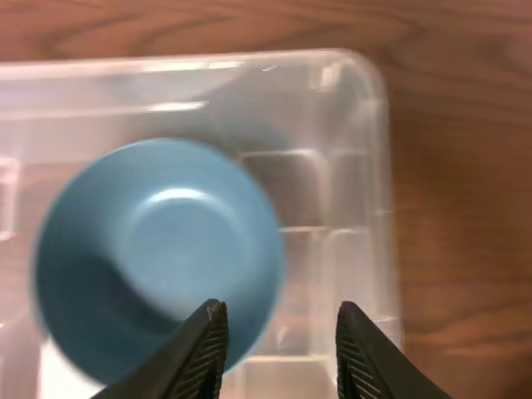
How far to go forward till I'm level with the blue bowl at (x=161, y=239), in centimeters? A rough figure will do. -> Roughly 19 cm.
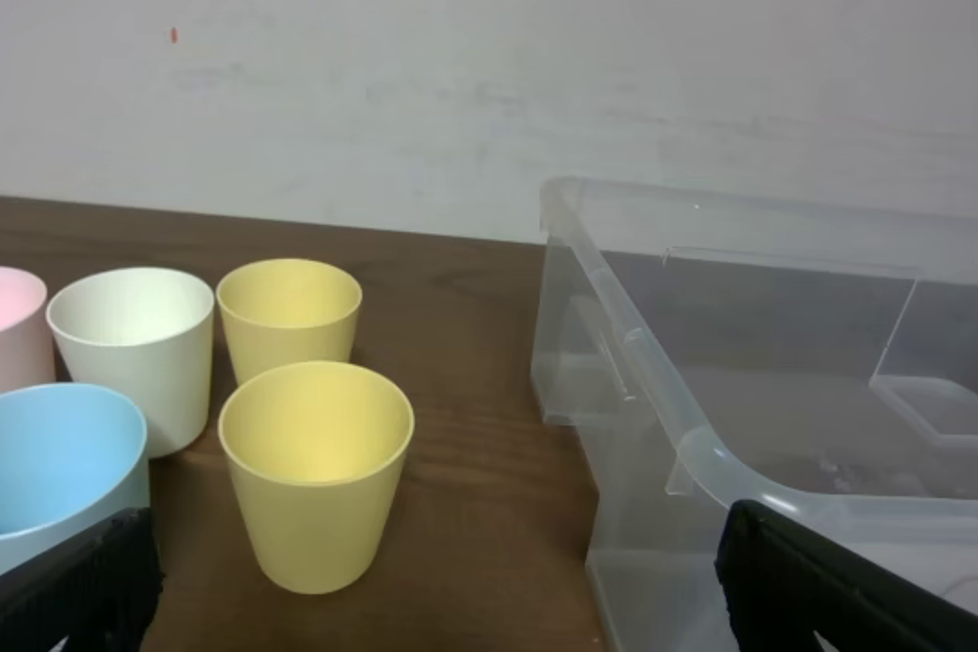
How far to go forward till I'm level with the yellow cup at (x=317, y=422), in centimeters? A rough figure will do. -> Roughly 16 cm.
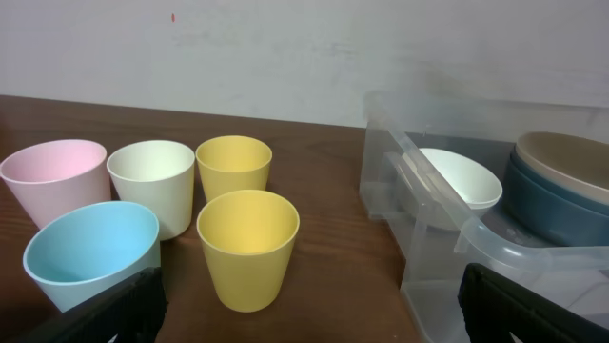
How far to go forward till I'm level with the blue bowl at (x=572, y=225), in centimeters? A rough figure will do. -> Roughly 20 cm.
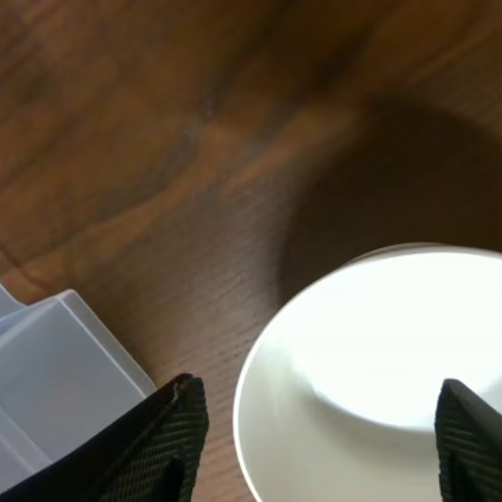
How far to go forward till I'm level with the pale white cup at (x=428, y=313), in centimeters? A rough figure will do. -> Roughly 7 cm.
